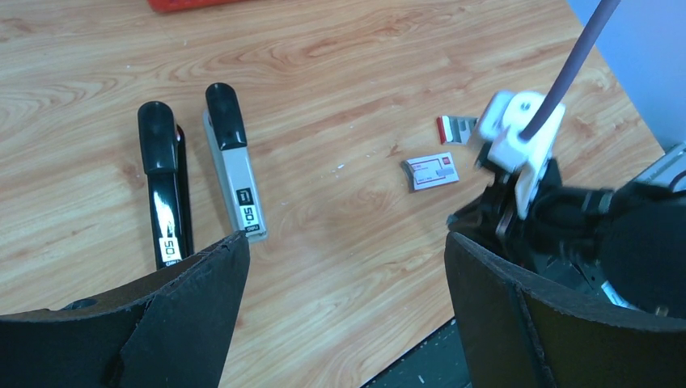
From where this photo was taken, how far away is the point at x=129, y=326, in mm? 67mm.
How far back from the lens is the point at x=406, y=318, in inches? 14.9in.
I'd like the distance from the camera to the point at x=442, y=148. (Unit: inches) 18.0in.
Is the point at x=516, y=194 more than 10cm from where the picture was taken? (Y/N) Y.
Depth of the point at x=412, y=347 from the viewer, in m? 0.371m.
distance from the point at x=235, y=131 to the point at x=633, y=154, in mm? 648mm.
